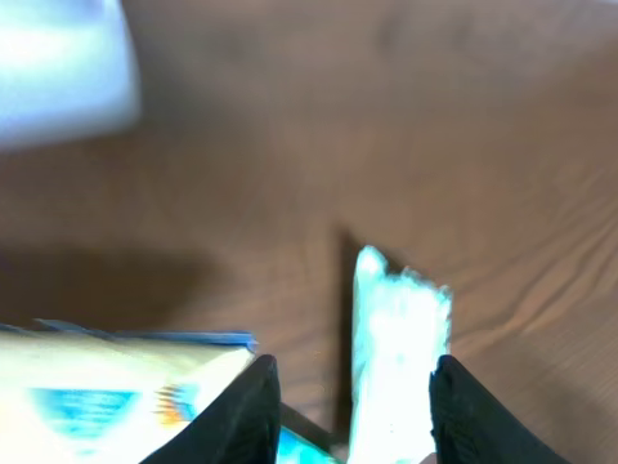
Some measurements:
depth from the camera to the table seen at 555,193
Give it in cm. 38.3 cm
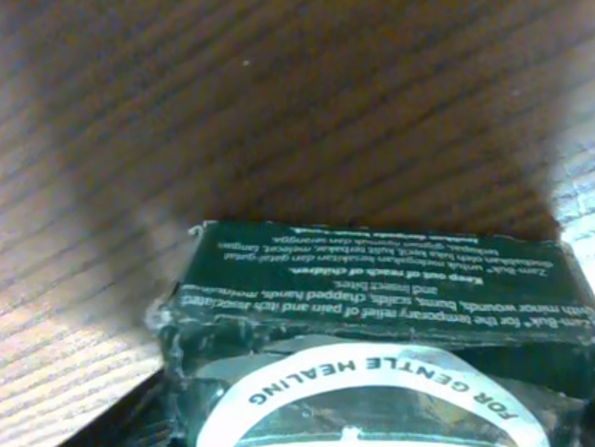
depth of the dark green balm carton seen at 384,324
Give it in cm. 6.0 cm
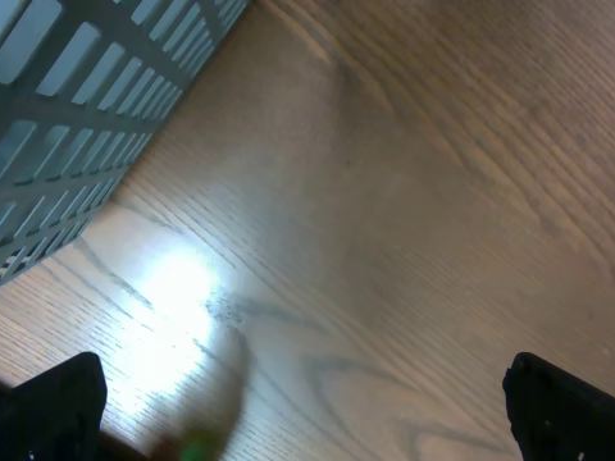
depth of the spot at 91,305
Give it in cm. 35.2 cm
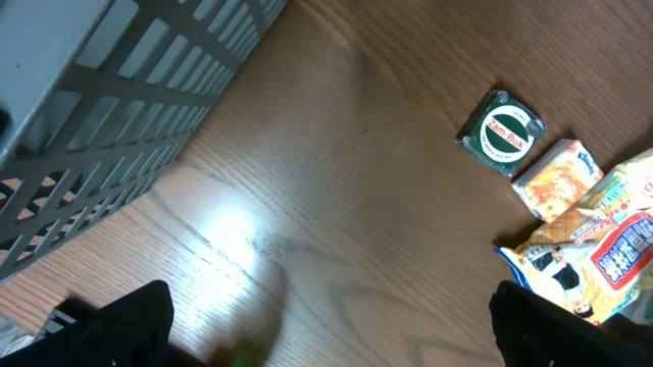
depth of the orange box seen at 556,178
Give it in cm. 33.0 cm
